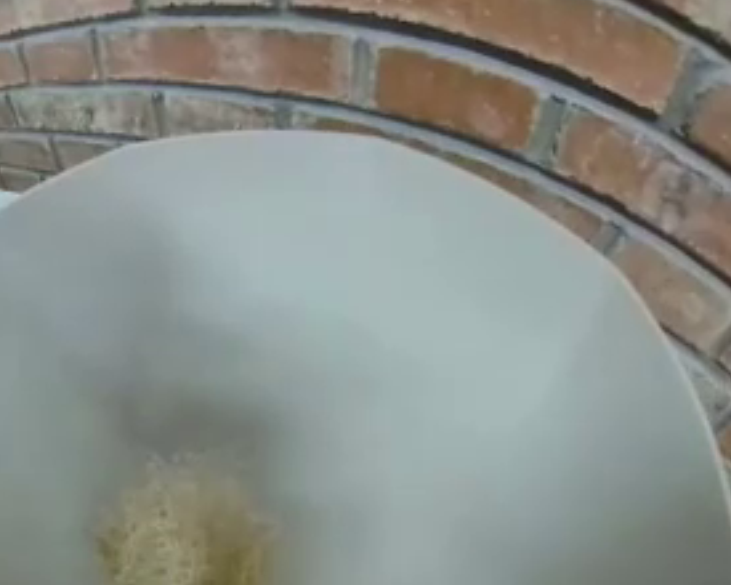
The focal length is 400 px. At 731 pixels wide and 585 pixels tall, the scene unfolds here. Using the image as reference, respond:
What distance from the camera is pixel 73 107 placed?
369mm

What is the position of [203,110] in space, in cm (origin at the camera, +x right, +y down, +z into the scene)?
(-12.6, -16.6, 33.9)

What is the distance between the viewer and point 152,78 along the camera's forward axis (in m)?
0.33

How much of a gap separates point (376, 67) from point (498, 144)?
92mm

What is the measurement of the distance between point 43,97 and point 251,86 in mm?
273

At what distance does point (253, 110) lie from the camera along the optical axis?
328 millimetres

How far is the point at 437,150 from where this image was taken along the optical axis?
1.004ft

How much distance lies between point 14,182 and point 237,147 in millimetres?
549

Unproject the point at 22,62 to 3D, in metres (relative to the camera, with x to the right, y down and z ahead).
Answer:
(-0.339, -0.297, 0.341)

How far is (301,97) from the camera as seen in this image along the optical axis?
312 millimetres

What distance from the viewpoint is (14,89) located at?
0.37m

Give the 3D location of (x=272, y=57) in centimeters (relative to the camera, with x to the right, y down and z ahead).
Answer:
(-5.5, -17.8, 29.8)

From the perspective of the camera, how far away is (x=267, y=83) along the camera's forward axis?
12.26 inches

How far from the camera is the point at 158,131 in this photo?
364mm

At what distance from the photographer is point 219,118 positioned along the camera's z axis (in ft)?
1.12
